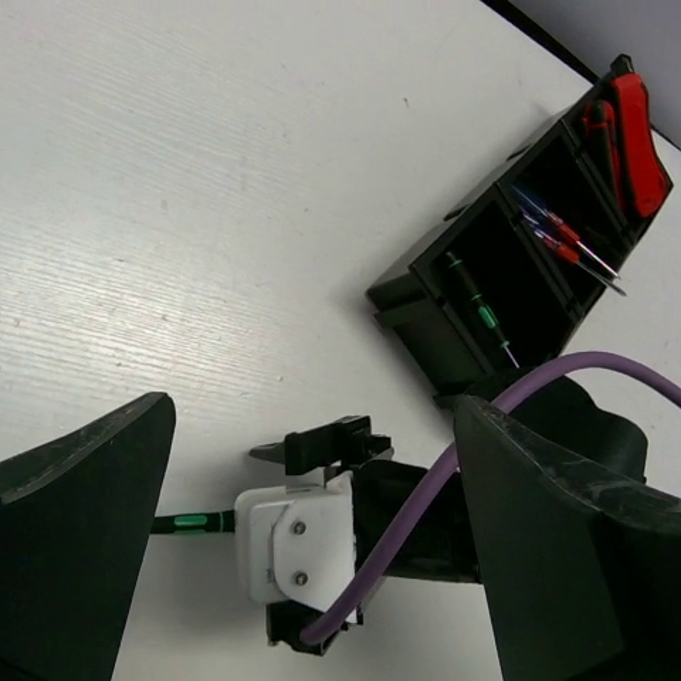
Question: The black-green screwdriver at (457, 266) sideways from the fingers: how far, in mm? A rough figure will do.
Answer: 114 millimetres right

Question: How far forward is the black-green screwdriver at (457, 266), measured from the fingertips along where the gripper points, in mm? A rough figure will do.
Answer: 284 millimetres

